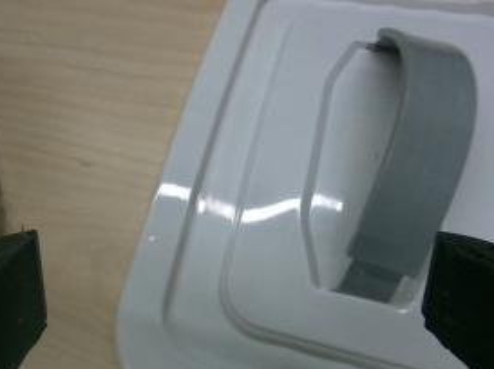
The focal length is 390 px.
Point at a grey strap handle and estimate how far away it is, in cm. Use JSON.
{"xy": [426, 152], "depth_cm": 12.8}
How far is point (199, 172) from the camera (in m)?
0.176
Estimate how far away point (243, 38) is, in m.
0.207
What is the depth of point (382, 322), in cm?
14.6
